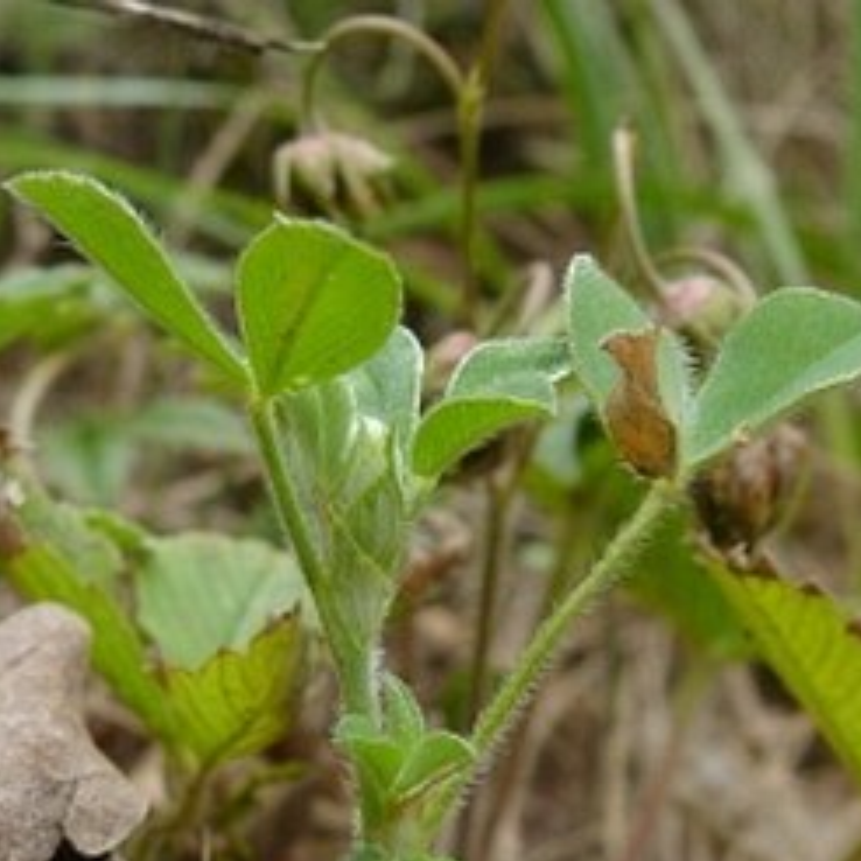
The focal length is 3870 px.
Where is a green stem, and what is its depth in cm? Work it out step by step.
Location: (554, 638)
Edge pixels: (432, 831), (666, 484)
Size in pixels = √((666 − 432)² + (831 − 484)²) = 419 px
Actual size ≈ 3.0 cm
Depth = focal length × actual size / size in pixels = 3870 × 3.0 / 419 = 27.7 cm
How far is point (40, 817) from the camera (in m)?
0.302
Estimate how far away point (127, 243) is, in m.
0.273
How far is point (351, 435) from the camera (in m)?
0.282
